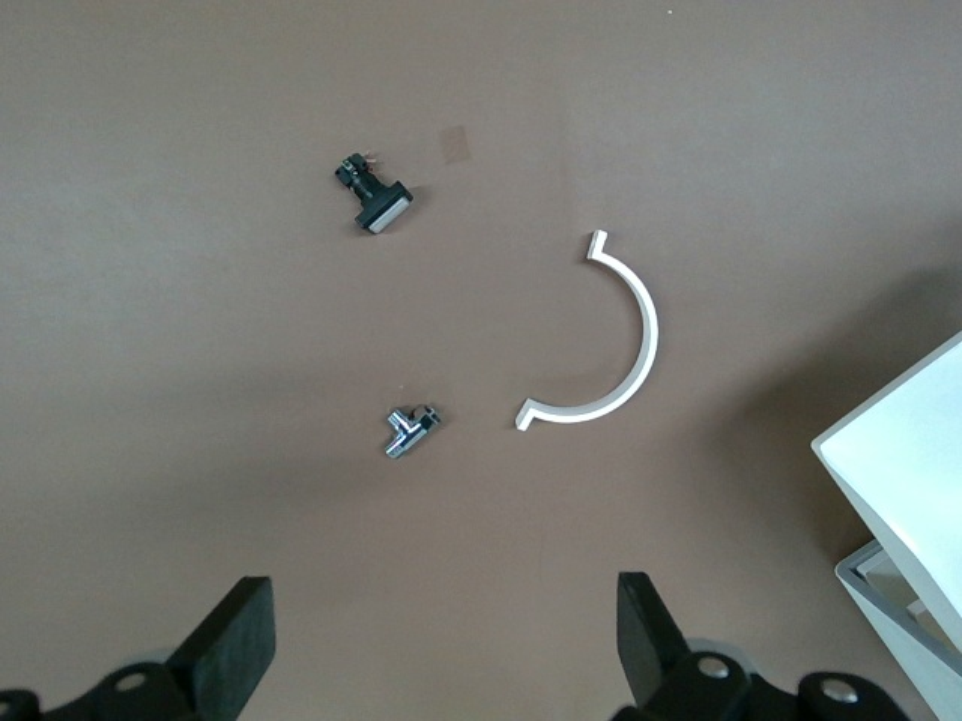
### how far to the white curved strip from the fingertips
Report lengths in mm. Roughly is fine. Digits only.
383

